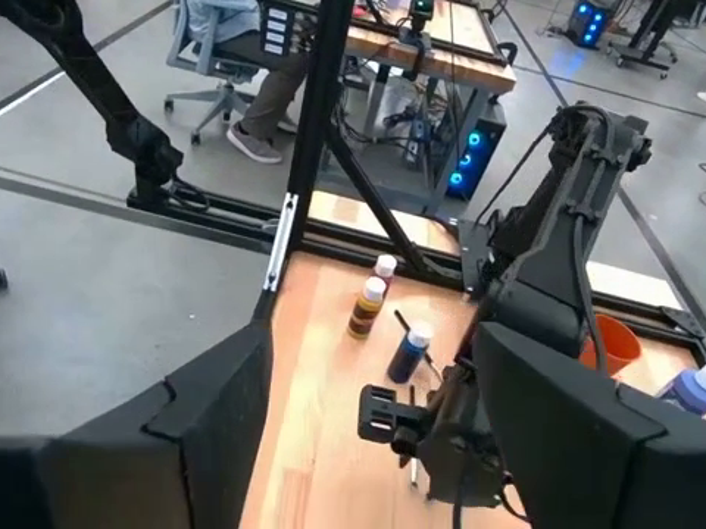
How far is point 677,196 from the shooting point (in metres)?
3.470

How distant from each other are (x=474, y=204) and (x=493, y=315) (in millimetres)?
2414

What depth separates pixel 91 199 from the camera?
2018 mm

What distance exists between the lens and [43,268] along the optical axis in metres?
1.687

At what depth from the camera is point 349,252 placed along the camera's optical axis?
0.819 m

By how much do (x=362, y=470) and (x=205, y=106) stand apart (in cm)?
273.6

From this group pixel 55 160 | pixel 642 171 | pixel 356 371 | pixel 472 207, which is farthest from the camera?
pixel 642 171

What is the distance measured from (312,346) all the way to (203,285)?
125.2 cm

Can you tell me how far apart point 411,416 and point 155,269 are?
157.3 cm

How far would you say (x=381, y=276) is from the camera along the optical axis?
2.269 ft

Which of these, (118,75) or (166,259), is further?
(118,75)

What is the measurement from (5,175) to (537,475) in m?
2.498

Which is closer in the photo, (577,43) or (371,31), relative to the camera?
(371,31)

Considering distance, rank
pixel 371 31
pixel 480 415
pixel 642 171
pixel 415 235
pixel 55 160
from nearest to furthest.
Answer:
pixel 480 415 → pixel 415 235 → pixel 371 31 → pixel 55 160 → pixel 642 171

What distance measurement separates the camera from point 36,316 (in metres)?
1.539

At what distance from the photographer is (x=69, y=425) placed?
1314 millimetres

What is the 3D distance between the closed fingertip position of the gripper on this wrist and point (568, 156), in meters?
0.420

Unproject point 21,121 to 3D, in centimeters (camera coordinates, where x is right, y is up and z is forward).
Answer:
(-167.9, 72.5, 232.8)

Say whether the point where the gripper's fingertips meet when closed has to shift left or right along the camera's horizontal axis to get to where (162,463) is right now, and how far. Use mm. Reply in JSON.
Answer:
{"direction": "left", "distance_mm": 28}

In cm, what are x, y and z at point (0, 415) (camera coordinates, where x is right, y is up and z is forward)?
(-98.5, -42.2, 128.8)

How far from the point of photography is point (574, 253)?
1.255 feet

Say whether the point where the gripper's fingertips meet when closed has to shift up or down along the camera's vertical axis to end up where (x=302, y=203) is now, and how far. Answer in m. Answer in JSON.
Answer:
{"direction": "up", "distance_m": 0.114}

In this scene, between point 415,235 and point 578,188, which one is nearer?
point 578,188

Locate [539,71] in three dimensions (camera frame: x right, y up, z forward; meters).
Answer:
(1.865, 1.943, 4.833)

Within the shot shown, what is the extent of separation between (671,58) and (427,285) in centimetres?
706.9

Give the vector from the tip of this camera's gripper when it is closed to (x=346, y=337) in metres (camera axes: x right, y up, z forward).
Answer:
(-0.017, -0.088, 0.587)

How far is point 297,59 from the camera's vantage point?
6.537 ft
